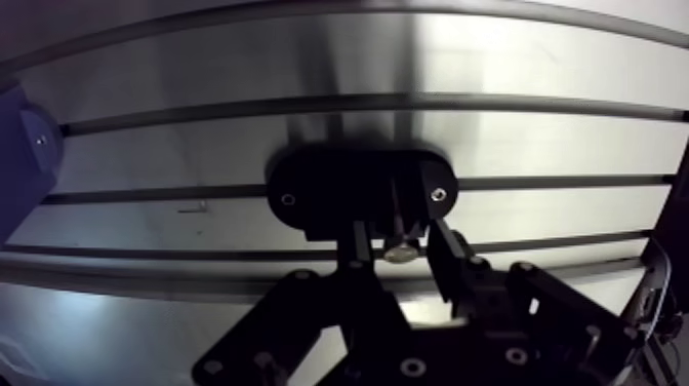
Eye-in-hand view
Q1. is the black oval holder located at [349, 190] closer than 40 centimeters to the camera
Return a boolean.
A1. True

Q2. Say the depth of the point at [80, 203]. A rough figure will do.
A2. 23 centimeters

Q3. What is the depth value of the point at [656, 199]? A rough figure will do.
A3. 22 centimeters

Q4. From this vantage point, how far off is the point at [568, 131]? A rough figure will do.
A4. 19 centimeters

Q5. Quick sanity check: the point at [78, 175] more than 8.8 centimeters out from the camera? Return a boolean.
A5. True

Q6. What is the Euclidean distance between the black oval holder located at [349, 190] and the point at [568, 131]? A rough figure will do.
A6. 13 centimeters

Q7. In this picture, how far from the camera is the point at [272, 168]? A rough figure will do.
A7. 21 centimeters

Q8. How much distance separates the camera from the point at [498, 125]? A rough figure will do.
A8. 19 centimeters

